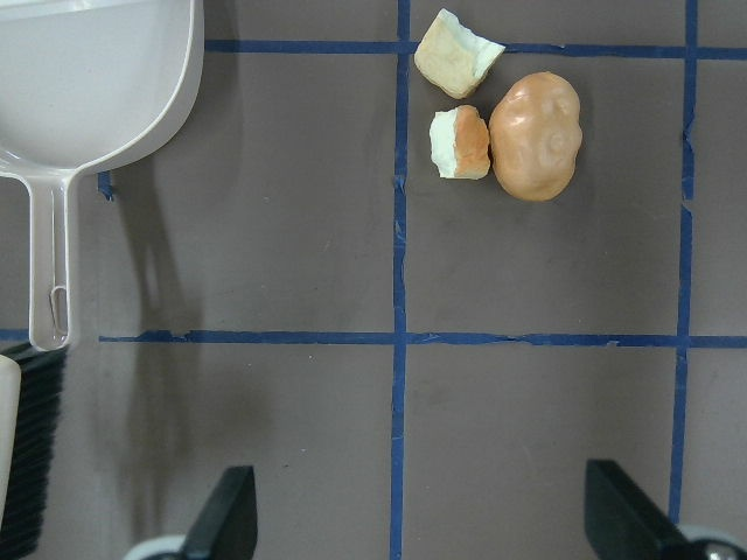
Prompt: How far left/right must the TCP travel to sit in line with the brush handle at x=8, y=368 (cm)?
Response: left by 24.0

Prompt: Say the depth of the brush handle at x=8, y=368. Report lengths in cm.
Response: 33.5

